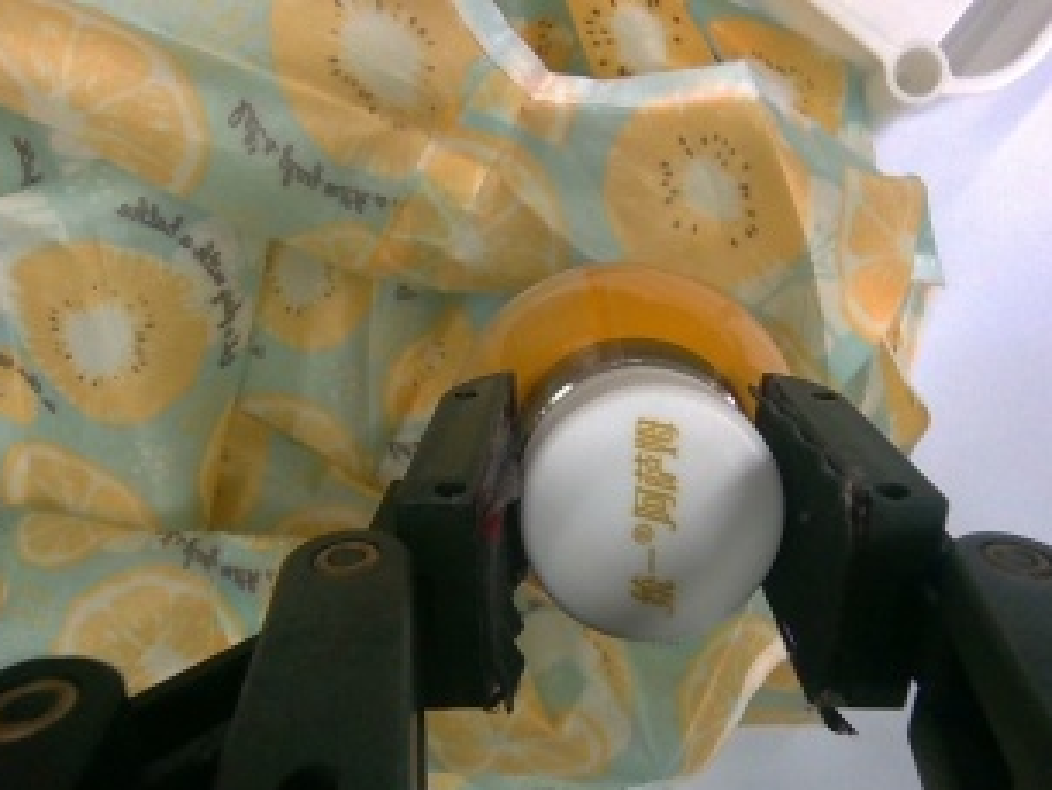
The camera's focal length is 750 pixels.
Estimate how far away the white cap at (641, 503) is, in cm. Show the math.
Physical span ~ 3.1 cm
Endpoints: (522, 503), (781, 503)
Apparent span = 781 - 522 = 259 px
Distance = focal length * physical span / apparent span = 750 * 3.1 / 259 = 9.0 cm
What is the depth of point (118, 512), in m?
0.21
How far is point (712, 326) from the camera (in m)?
0.12
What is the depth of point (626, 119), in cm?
16.4
